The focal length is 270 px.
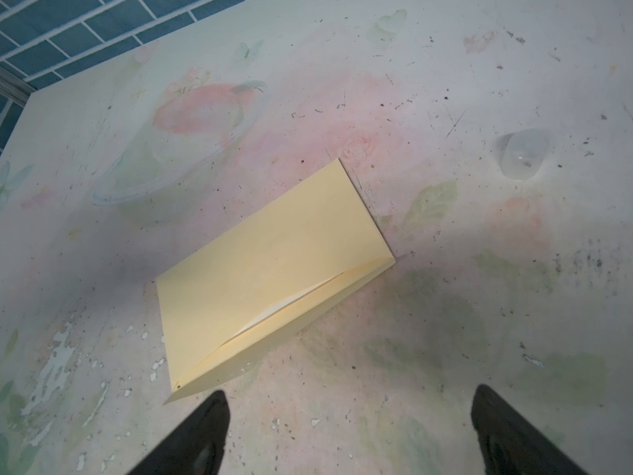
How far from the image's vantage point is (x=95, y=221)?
1.261 feet

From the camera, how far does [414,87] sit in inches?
10.20

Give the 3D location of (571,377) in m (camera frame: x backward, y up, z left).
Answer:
(-0.140, -0.079, -0.153)

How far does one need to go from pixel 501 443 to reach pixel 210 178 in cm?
33.2

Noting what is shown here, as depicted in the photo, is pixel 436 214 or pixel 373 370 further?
pixel 436 214

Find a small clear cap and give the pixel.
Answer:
(524, 154)

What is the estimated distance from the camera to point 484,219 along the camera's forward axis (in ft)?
0.626

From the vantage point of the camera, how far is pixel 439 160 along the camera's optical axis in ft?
0.727

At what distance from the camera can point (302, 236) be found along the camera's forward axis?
9.77 inches

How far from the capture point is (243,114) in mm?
345

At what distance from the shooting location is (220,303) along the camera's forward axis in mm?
257

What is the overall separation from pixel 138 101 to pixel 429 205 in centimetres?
46.6

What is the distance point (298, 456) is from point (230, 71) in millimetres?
422

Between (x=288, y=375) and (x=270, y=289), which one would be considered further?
(x=270, y=289)

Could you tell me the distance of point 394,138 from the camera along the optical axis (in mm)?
247

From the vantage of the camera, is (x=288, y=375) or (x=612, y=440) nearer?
(x=612, y=440)

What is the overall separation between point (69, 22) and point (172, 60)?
0.232 m

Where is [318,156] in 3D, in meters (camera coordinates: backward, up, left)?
(-0.276, 0.076, -0.004)
